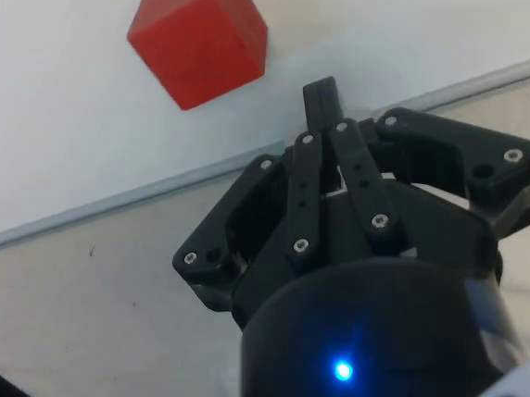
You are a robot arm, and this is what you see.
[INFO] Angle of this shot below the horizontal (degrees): 43 degrees
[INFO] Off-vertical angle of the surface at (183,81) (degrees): 89 degrees
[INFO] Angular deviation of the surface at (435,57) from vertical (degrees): 90 degrees
